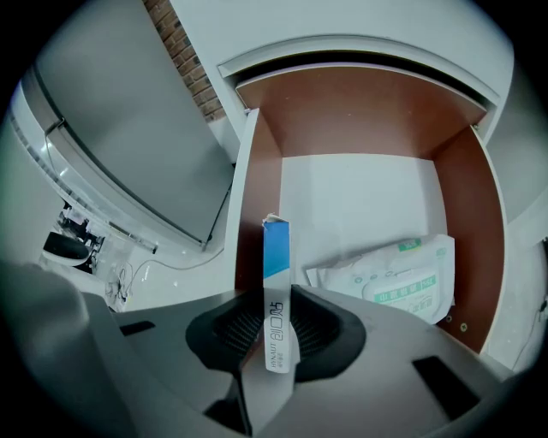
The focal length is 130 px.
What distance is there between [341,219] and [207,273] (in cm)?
59.7

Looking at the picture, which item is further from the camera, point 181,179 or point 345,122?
point 181,179

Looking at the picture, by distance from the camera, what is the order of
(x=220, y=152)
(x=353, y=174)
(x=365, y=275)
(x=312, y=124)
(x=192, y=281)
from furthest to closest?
(x=220, y=152), (x=192, y=281), (x=353, y=174), (x=312, y=124), (x=365, y=275)

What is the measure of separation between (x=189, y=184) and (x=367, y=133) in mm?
614

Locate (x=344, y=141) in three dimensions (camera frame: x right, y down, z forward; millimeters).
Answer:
(92, -104, 147)

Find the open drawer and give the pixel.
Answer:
(467,198)

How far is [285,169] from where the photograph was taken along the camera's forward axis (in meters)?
0.183

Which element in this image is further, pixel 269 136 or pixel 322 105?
pixel 269 136

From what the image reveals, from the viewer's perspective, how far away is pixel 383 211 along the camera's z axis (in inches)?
5.38

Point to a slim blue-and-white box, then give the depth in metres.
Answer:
[275, 256], 0.096 metres

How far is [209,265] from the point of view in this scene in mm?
538

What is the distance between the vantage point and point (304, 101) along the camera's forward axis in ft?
0.339

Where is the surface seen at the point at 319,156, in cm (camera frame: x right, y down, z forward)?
(6.4, -9.2, 17.6)

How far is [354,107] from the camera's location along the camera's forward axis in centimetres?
9.9

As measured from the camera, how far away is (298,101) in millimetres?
104

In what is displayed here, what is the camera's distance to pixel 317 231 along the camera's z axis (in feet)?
0.506

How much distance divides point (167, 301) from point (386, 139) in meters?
1.043

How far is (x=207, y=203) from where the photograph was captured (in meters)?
0.601

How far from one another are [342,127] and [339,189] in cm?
7.8
